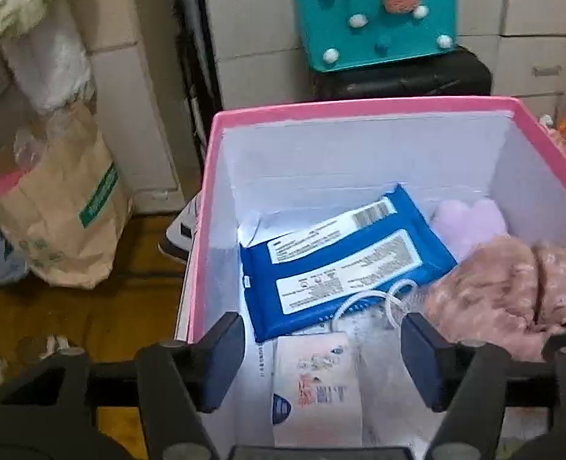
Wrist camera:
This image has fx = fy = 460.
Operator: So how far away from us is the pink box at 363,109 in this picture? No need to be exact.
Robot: 0.27m from the camera.
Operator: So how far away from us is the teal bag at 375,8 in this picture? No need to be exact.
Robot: 0.71m from the camera.
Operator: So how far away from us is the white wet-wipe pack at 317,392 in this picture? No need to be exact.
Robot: 0.21m from the camera.
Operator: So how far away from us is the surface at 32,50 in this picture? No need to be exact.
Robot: 0.82m from the camera.
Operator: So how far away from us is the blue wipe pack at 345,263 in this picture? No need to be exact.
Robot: 0.29m from the camera.
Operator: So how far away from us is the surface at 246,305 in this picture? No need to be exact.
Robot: 0.29m from the camera.
